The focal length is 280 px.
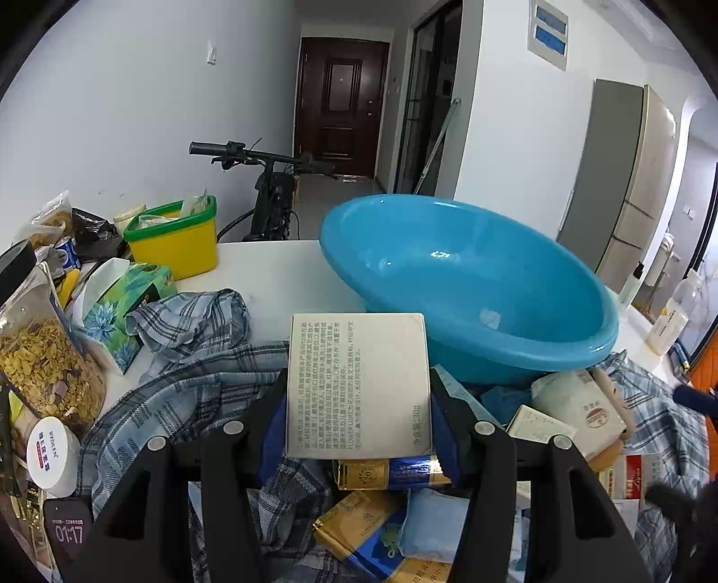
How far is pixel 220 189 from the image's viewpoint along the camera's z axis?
3.836 feet

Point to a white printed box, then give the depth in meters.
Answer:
(359, 381), 0.101 meters

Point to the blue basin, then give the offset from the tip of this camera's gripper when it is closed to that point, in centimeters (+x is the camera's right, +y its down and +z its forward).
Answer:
[471, 287], offset (16.7, -5.8, 24.9)

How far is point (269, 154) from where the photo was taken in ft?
2.23

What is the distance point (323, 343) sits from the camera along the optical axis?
10.6 centimetres

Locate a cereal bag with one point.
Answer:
(45, 359)

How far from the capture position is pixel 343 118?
322.4 cm

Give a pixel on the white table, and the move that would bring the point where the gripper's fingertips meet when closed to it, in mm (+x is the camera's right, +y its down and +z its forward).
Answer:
[278, 269], offset (-110, -81, 242)

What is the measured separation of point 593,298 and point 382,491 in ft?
0.98

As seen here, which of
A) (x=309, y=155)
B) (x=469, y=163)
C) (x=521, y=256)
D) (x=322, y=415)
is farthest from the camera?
(x=469, y=163)

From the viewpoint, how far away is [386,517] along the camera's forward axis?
124 mm

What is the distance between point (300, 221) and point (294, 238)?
36.4 cm

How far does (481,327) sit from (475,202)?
1576 millimetres

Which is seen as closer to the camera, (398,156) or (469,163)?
(469,163)

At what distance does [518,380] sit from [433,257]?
25.7 cm

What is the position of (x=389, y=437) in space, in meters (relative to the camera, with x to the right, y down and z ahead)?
(0.012, 0.049, 0.093)

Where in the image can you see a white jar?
[52,453]

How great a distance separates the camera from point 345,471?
0.420 ft

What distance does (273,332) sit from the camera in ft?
0.91

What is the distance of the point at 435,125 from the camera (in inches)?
80.86

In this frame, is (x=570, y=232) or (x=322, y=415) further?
(x=570, y=232)

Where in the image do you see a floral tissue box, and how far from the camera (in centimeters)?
[121, 305], 20.3 centimeters

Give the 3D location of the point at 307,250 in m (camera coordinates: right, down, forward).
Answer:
(-0.079, -0.083, 0.422)
